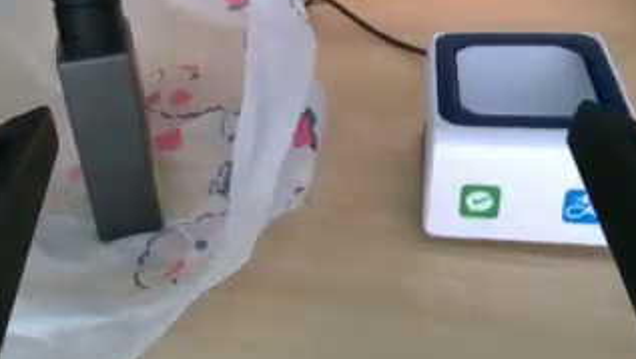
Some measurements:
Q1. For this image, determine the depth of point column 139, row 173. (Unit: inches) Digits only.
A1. 12.2

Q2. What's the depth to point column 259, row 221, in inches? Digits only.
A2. 10.7

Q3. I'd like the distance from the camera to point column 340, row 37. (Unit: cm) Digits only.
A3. 50.6

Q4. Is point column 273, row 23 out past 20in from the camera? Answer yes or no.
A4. No

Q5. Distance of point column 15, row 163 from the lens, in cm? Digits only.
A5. 10.0

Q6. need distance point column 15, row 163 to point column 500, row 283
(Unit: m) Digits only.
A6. 0.234

